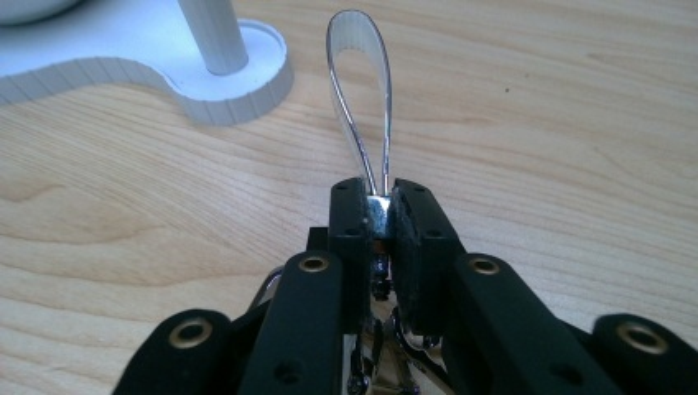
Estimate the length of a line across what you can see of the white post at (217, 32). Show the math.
Actual size ≈ 1.9 cm
Endpoints: (197, 40), (238, 24)
Size in the image = √((238 − 197)² + (40 − 24)²) = 44 px
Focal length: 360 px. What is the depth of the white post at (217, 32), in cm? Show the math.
Depth = focal length × actual size / size in the image = 360 × 1.9 / 44 = 15.5 cm
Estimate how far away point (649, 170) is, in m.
0.146
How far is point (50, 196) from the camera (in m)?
0.149
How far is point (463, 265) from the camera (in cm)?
7.4
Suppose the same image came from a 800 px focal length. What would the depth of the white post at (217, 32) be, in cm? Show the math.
Depth = focal length × actual size / size in the image = 800 × 1.9 / 44 = 34.5 cm
